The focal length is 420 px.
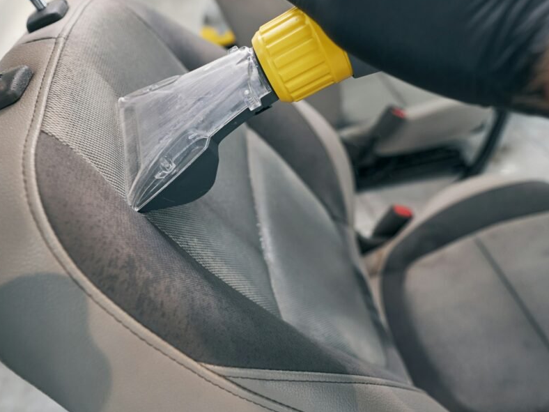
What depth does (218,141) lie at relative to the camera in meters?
0.43

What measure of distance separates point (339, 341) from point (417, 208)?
986 millimetres

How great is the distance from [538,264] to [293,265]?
508 mm

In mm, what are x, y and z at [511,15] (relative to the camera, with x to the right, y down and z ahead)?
(168, -135, 307)

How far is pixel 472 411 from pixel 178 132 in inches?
25.8

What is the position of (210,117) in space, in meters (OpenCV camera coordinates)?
(-0.06, -0.09, 0.42)

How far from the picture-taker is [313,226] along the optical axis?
28.7 inches

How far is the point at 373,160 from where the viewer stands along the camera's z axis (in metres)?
1.39

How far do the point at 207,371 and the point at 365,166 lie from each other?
1.15m

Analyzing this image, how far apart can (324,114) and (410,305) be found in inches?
24.1

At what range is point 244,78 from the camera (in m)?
0.41

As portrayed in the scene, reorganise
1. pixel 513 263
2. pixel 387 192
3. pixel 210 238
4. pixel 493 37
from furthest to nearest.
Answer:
pixel 387 192 > pixel 513 263 > pixel 210 238 > pixel 493 37

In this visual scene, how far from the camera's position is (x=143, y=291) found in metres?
0.33

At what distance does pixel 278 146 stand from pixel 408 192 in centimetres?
90

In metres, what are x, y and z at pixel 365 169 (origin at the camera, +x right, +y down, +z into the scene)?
(0.30, -0.12, 1.43)

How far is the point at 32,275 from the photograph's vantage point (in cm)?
31

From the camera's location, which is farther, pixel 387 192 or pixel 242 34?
pixel 387 192

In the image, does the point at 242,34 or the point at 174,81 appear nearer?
the point at 174,81

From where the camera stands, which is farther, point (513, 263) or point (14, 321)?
point (513, 263)

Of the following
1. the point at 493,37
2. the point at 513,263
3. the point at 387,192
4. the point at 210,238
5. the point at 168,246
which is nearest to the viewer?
the point at 493,37

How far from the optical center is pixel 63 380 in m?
0.33

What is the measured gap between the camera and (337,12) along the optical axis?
355mm

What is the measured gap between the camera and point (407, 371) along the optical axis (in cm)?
77
